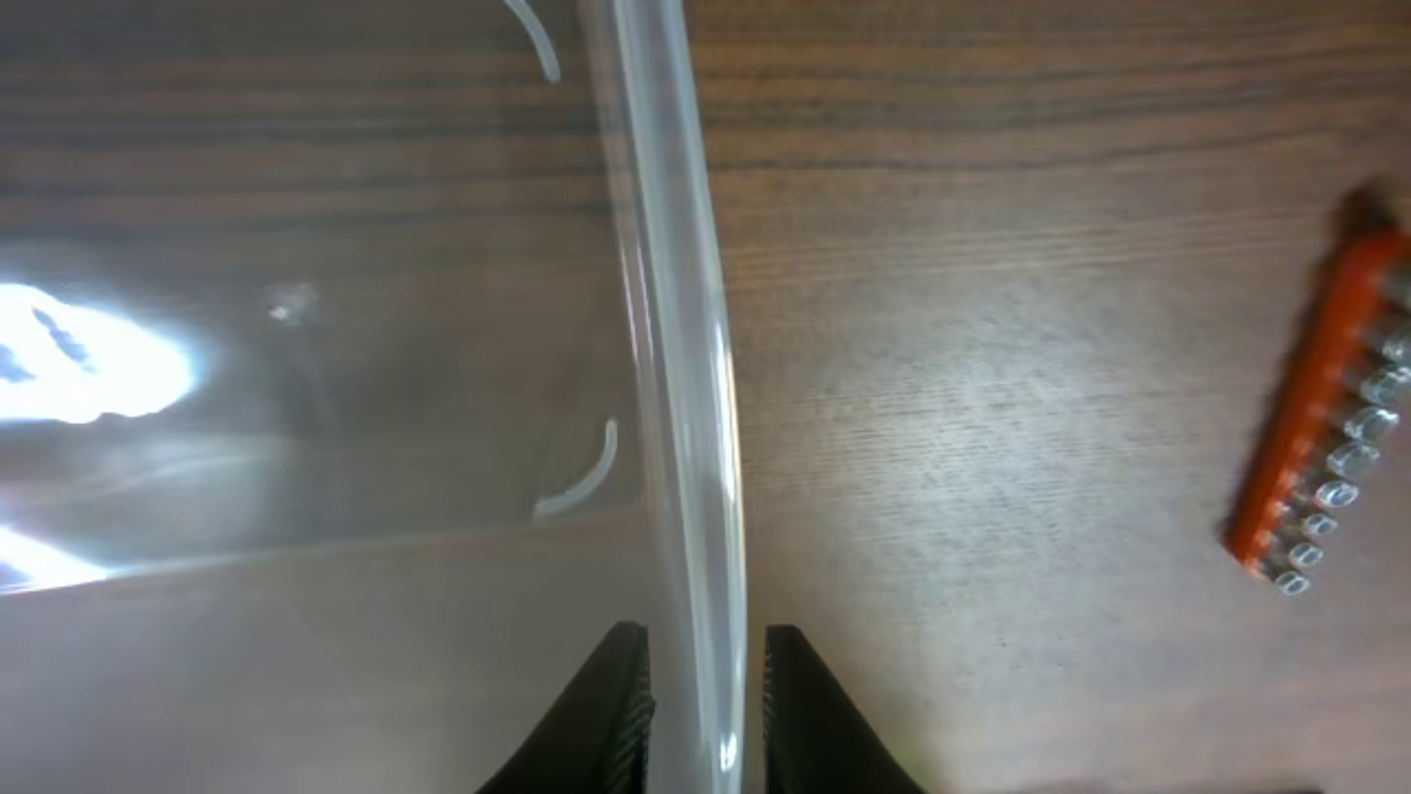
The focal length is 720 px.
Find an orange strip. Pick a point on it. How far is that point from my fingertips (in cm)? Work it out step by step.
Where the fingertips would meet: at (697, 657), depth ≈ 9.5 cm
Orange strip: at (1354, 305), depth ≈ 20.0 cm
Ahead = object depth − fingertip depth = 20.0 − 9.5 = 10.5 cm
Right of the fingertips ≈ 18.5 cm
Down from the fingertips ≈ -6.0 cm
Straight-line distance = √(ahead² + right² + down²) = √(10.5² + 18.5² + (-6.0)²) = 22.1 cm
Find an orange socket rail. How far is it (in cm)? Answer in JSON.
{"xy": [1282, 510], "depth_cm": 23.3}
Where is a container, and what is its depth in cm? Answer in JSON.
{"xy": [369, 470], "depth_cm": 20.9}
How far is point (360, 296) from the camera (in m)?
0.183
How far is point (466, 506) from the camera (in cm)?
21.8
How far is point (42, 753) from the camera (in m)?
0.254
